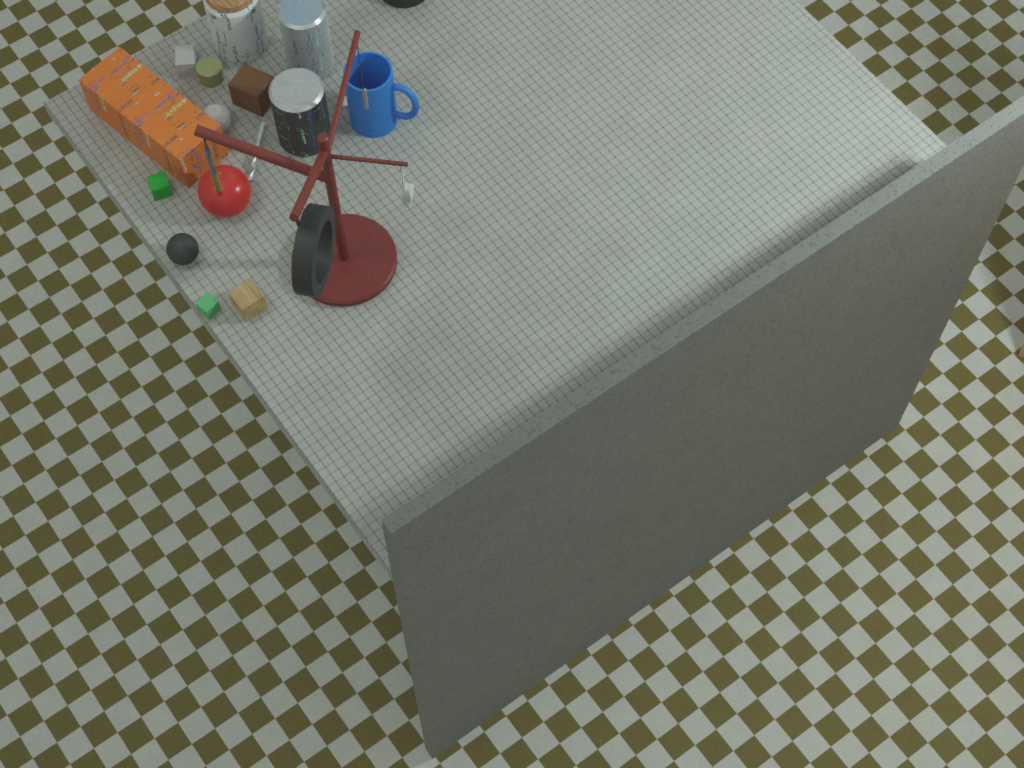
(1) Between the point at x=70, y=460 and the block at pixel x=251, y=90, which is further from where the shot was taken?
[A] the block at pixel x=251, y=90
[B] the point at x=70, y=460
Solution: B
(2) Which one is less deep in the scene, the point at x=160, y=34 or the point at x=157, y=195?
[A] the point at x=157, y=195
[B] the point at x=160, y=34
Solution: A
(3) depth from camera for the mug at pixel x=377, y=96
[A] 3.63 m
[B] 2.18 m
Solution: B
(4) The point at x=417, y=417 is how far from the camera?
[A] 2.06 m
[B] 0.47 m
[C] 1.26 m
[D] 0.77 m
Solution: A
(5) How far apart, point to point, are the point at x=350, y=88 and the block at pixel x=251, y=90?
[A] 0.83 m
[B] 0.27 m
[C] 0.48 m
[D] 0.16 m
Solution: D
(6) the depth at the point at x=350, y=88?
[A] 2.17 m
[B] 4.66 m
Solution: A
